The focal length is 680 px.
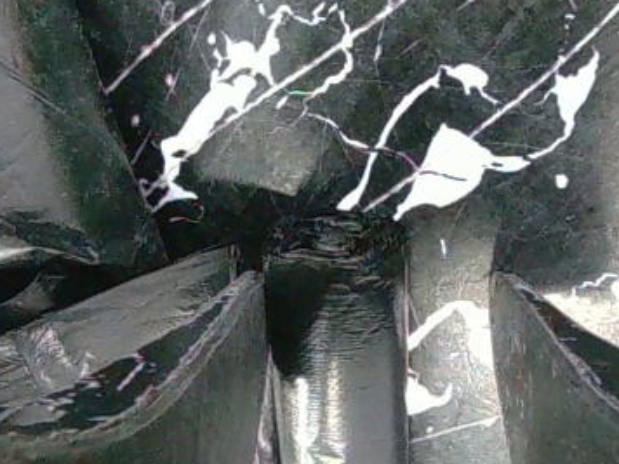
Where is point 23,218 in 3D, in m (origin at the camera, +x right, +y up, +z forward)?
(-0.057, 0.003, 0.145)

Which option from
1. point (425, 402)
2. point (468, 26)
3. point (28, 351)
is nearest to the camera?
point (468, 26)

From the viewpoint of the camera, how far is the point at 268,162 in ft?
0.50

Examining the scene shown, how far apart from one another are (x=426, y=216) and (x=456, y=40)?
38 millimetres

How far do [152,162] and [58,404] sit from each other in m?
0.08

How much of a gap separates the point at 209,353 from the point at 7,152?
0.232 feet

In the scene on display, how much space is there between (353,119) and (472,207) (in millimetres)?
31

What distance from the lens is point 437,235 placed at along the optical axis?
0.484 feet

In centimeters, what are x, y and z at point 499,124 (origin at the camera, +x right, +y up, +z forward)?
(3.8, 2.2, 13.3)

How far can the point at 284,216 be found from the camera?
0.16 m

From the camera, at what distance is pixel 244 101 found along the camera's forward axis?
146mm

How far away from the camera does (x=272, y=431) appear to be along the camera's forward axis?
6.56 inches

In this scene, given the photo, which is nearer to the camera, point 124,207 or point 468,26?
point 468,26

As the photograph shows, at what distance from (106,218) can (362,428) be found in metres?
0.07

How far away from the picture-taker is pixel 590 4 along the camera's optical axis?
4.62 inches

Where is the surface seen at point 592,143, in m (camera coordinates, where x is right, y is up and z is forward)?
(0.056, 0.017, 0.129)

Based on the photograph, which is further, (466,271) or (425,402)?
(425,402)

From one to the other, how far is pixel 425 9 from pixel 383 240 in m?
0.05

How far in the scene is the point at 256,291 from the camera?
13.7 cm

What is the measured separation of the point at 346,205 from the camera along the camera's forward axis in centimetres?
15.1

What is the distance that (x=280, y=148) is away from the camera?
0.15 m

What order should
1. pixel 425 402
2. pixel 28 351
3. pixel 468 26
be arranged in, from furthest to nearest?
pixel 425 402 > pixel 28 351 > pixel 468 26
